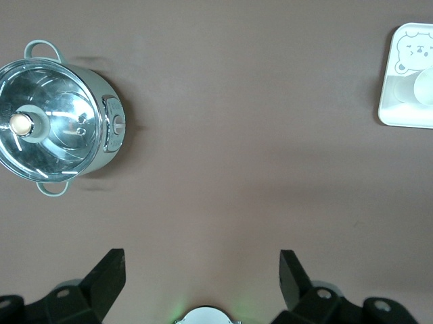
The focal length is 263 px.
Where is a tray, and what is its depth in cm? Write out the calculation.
Pixel: (395, 111)
Endpoints: (405, 23), (405, 126)
Size in pixels = 126 - 23 = 103 px
Physical size ~ 22.4 cm
Distance from the camera = focal length * physical size / size in pixels = 263 * 22.4 / 103 = 57.2 cm
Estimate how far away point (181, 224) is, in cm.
68.5
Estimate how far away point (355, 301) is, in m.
0.710
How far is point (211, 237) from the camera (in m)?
0.689
